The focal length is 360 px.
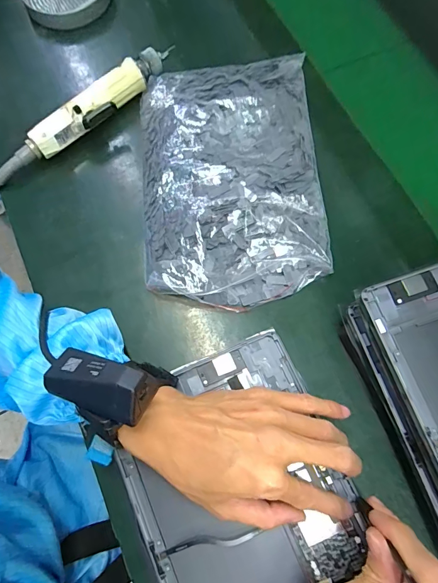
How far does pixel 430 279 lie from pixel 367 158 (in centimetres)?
17.7

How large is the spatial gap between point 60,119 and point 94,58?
0.454ft

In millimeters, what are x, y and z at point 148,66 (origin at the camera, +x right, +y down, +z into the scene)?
(-82, -256, 443)

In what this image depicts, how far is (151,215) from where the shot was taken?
1.241 feet

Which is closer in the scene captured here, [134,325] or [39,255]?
[134,325]

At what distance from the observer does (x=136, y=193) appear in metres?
0.402

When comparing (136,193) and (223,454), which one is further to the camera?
(136,193)

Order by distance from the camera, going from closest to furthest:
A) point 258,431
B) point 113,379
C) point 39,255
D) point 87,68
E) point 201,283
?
point 113,379 → point 258,431 → point 201,283 → point 39,255 → point 87,68

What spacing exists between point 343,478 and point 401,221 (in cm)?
26.6

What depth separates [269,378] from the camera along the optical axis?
0.308 m

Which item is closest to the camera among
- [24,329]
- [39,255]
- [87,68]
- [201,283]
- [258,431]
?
[258,431]

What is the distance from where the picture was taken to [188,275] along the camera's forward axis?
347 mm

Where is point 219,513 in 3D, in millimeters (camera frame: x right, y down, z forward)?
(0, 161, 246)

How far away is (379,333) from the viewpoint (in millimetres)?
295

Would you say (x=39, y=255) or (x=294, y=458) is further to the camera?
(x=39, y=255)

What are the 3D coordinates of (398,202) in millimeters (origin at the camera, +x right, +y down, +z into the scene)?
(187, -91, 403)

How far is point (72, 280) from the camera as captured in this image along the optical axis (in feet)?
1.219

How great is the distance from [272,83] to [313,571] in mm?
468

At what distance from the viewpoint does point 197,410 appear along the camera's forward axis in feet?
0.836

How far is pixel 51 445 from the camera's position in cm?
48.3

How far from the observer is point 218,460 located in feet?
0.762

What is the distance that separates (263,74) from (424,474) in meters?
0.426
